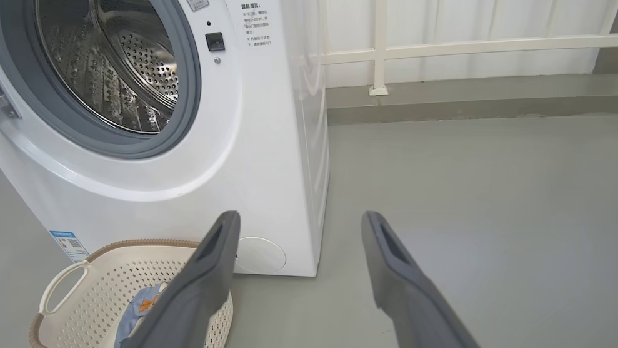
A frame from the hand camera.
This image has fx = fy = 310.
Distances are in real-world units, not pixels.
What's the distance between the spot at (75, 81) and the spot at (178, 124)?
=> approximately 26.5 centimeters
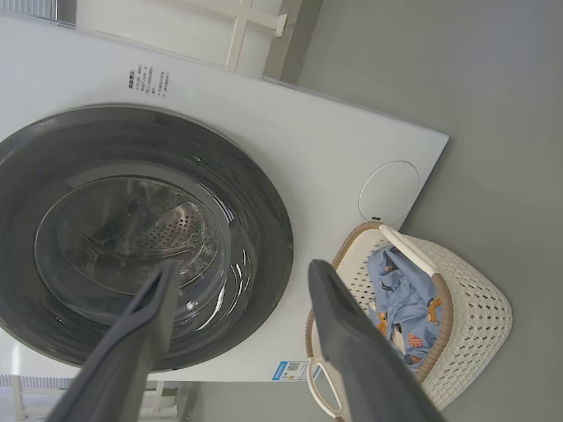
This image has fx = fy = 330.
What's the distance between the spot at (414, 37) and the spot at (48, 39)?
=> approximately 63.7 centimeters
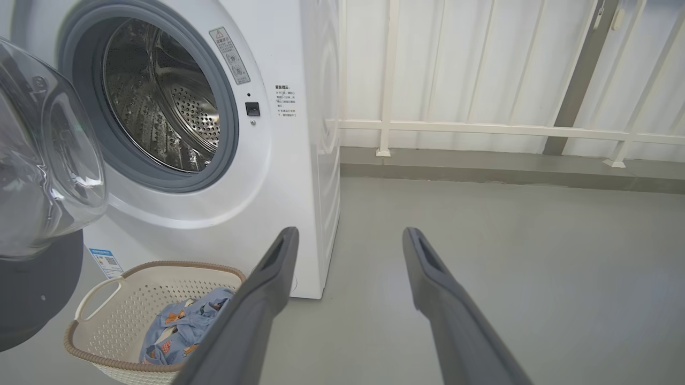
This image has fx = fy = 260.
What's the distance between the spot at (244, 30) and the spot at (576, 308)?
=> approximately 87.5 centimeters
